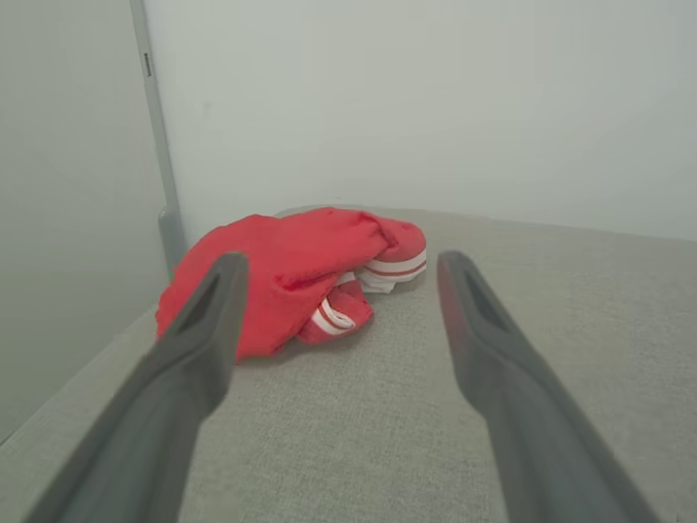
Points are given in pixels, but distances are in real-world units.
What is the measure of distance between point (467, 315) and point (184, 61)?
2.781 ft

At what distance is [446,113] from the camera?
688 millimetres

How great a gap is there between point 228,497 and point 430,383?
0.134 metres

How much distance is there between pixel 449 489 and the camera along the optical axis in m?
0.251

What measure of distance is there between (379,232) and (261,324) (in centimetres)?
11.6

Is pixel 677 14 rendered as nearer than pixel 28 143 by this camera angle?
Yes

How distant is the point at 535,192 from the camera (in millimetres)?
694

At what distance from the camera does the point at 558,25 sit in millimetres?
589

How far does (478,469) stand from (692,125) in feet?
1.877

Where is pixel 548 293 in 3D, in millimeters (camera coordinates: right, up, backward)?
(163, -26, -389)

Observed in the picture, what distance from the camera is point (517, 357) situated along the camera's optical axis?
75 mm

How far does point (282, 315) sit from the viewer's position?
0.323 metres

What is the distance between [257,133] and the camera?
812 millimetres

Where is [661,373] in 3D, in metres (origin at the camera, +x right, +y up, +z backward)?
(0.200, -0.072, -0.303)

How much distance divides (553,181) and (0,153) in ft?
2.445

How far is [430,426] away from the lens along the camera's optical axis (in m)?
0.283

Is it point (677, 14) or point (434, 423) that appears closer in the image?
point (434, 423)

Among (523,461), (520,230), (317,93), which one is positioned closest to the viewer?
(523,461)

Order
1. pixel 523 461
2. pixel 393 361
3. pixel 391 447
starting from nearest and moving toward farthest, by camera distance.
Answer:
pixel 523 461
pixel 391 447
pixel 393 361

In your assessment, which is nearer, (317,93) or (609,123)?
(609,123)

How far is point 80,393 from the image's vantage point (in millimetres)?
343

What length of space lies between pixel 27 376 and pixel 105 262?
0.668 feet

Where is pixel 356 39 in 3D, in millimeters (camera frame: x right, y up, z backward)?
(10, 327, -685)
